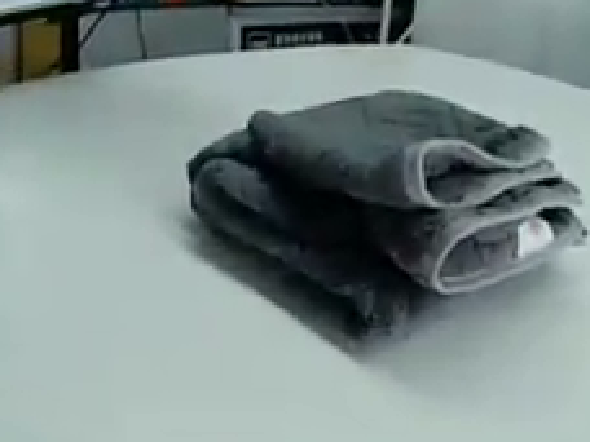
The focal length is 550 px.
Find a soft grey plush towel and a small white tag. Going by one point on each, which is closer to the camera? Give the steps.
Soft grey plush towel: pixel (402, 151), depth ≈ 23.6 cm
Small white tag: pixel (534, 233), depth ≈ 27.2 cm
Depths: 23.6 < 27.2
Closer to the camera: soft grey plush towel
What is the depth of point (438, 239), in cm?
23.1
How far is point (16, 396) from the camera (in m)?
0.188
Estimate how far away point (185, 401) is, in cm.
20.1
